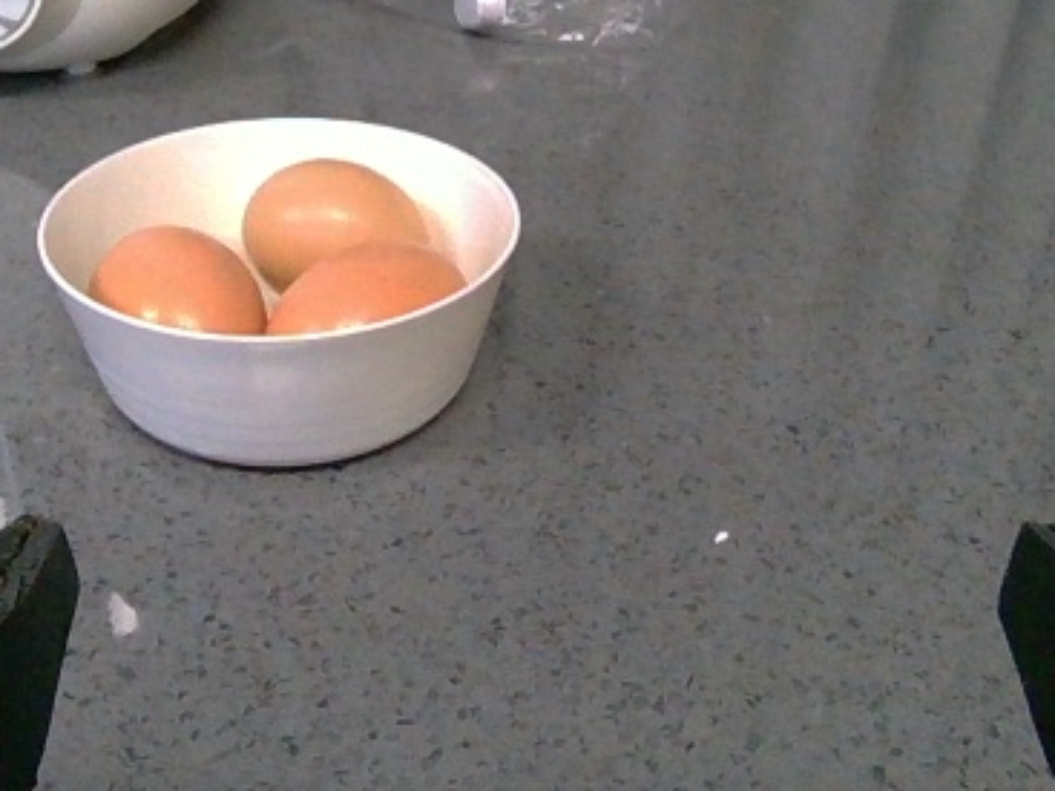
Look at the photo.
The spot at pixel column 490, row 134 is 0 mm above the table.
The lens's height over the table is 177 mm.
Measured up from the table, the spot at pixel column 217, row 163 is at 40 mm.
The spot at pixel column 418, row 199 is 35 mm above the table.
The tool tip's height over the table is 107 mm.
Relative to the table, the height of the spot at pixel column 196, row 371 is 37 mm.
